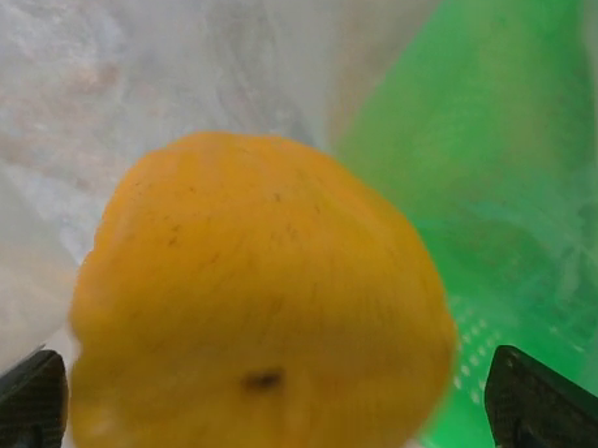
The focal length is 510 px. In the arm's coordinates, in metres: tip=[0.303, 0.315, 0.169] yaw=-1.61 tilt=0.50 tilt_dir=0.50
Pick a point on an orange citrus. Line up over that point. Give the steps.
Orange citrus: pixel (261, 319)
Going straight down, the gripper lands at: (276, 375)
Error right in the picture ~ 0.001 m
Error up in the picture ~ 0.014 m
Picture right, in the arm's axes = (cos(yaw), sin(yaw)) = (cos(-1.61), sin(-1.61)) = (-0.039, -0.999)
Picture up, in the arm's axes = (-sin(yaw), cos(yaw)) = (0.999, -0.039)
Move = error right * picture right + error up * picture up = 0.001 * (-0.039, -0.999) + 0.014 * (0.999, -0.039) = (0.014, -0.002) m
New position = tip + move = (0.303, 0.315) + (0.014, -0.002) = (0.317, 0.313) m
Length of the move = sqrt(0.014**2 + (-0.002)**2) = 0.014 m
Lined up already (within 0.02 m)? 0.014 < 0.02, so yes
